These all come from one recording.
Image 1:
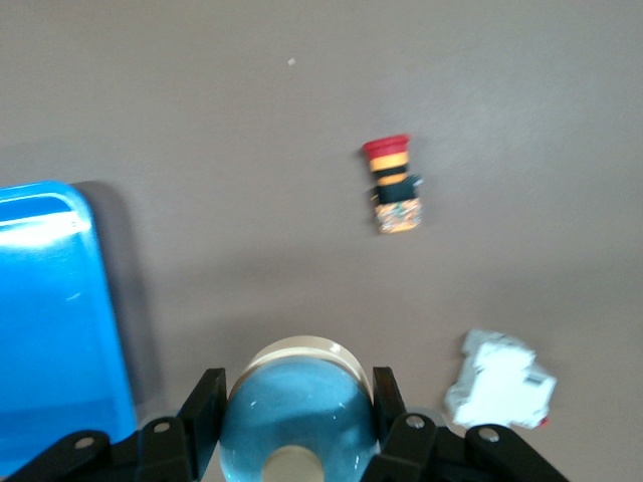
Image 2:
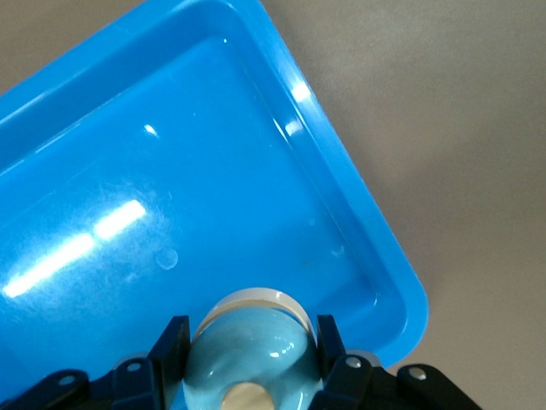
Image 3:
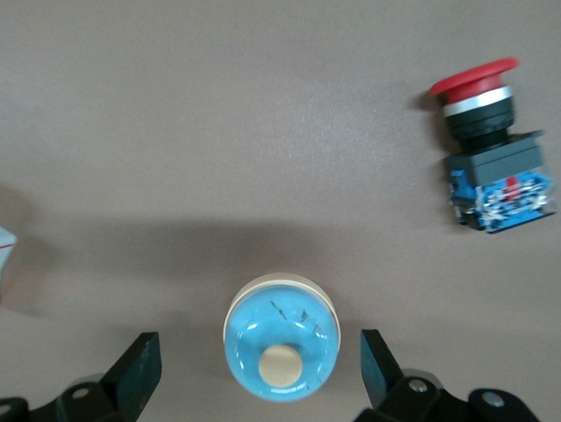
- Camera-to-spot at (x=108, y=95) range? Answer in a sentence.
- The camera is separated from the spot at (x=108, y=95) by 18.5cm.
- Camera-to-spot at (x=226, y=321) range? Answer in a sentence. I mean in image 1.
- Looking through the camera, the spot at (x=226, y=321) is about 36.7cm away.
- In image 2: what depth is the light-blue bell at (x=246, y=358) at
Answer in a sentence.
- The camera is separated from the light-blue bell at (x=246, y=358) by 12.6cm.
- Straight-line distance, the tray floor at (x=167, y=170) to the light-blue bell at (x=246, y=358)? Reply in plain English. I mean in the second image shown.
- Straight-line distance, the tray floor at (x=167, y=170) to the light-blue bell at (x=246, y=358): 14.6cm.
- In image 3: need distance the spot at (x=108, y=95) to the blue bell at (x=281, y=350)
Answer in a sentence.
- A string stretched from the spot at (x=108, y=95) to the blue bell at (x=281, y=350) would measure 16.1cm.
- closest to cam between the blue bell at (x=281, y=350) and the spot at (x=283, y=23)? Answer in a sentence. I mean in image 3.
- Of the blue bell at (x=281, y=350) and the spot at (x=283, y=23), the camera is closer to the blue bell at (x=281, y=350).
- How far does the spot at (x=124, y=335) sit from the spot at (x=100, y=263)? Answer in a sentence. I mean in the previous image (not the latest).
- As the crow flies, the spot at (x=100, y=263) to the spot at (x=124, y=335) is 5.5cm.
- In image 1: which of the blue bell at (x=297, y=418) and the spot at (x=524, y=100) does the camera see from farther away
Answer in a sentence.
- Measured from the camera, the farther of the blue bell at (x=297, y=418) and the spot at (x=524, y=100) is the spot at (x=524, y=100).
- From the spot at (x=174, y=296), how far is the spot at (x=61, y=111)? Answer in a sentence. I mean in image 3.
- The distance from the spot at (x=174, y=296) to the spot at (x=61, y=111) is 12.0cm.
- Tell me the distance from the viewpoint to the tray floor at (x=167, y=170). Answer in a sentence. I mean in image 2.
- As far as I can tell, the tray floor at (x=167, y=170) is 22.9cm from the camera.
